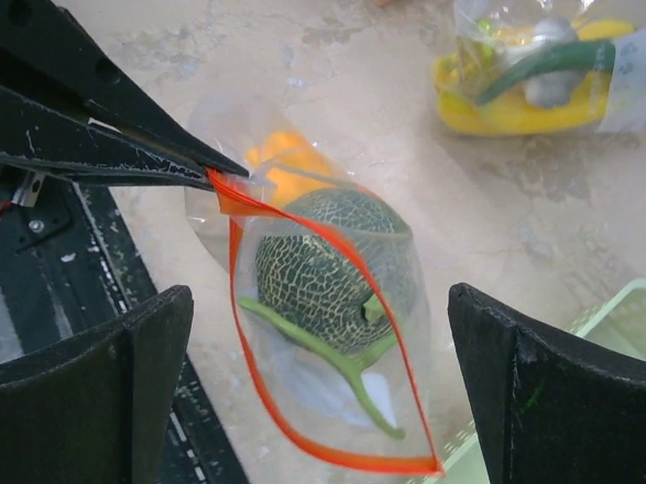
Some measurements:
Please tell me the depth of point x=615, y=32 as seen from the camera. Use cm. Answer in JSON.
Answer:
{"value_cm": 34.5}
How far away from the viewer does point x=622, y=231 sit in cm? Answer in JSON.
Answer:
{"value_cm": 43.7}
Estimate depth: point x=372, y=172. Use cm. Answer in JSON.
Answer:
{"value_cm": 47.4}
